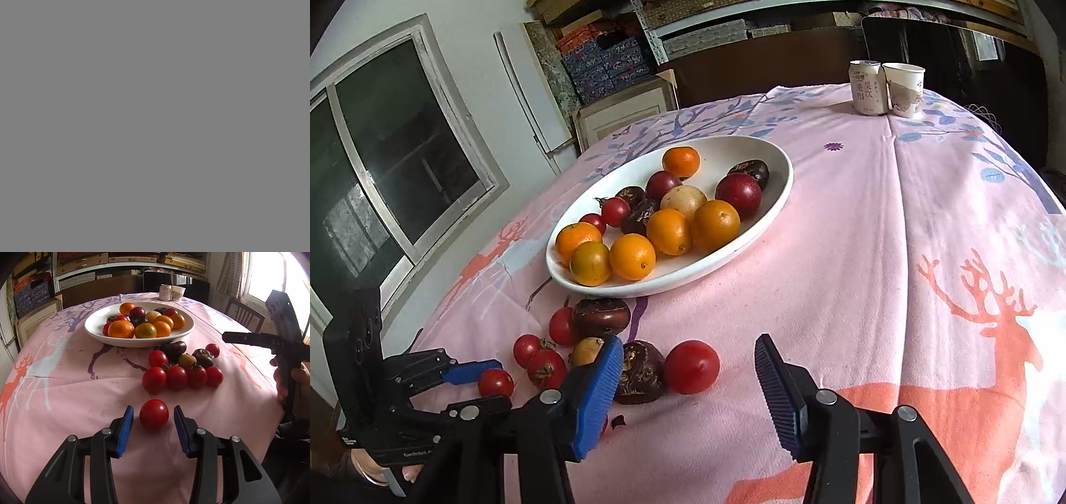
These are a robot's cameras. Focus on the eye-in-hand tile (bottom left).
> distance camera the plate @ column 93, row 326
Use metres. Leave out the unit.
0.232
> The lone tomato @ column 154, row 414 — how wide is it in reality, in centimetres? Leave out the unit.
2.8
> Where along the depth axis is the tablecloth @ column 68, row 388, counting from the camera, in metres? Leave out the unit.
0.144
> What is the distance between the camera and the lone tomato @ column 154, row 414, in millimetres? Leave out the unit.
103
